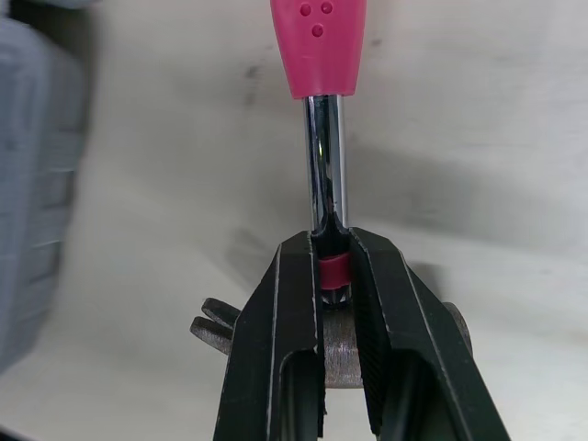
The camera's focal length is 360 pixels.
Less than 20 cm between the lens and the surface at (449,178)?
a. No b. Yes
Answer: b
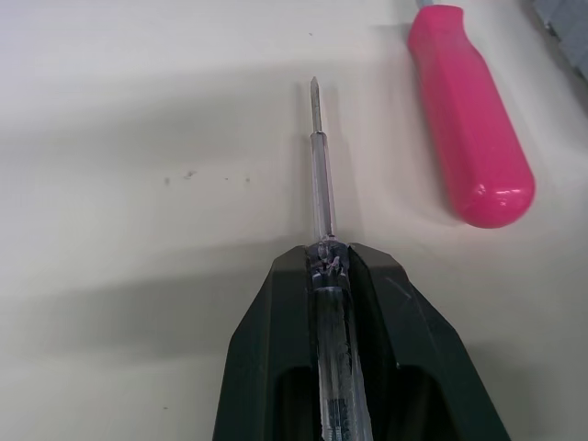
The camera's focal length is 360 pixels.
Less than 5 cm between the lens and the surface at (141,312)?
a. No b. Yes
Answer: a
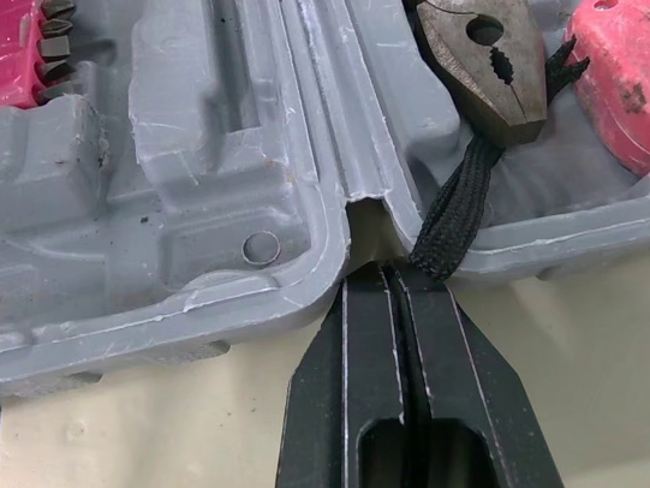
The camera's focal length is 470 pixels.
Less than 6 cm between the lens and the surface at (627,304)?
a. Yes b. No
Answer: b
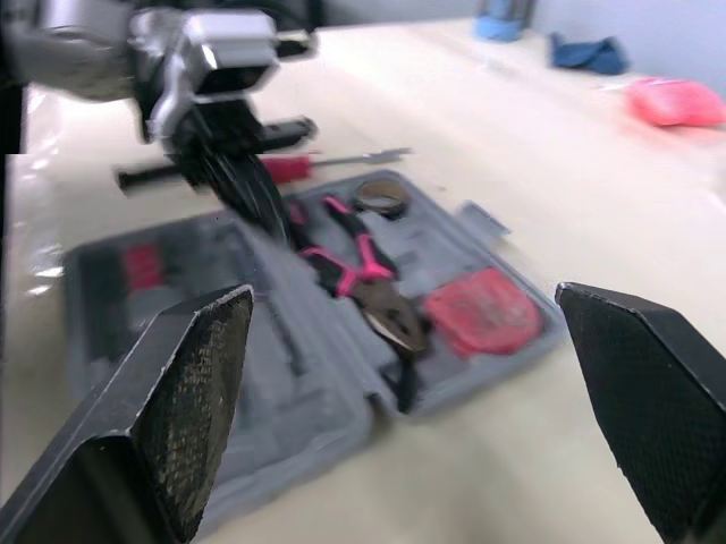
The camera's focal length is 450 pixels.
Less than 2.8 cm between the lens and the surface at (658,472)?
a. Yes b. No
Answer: b
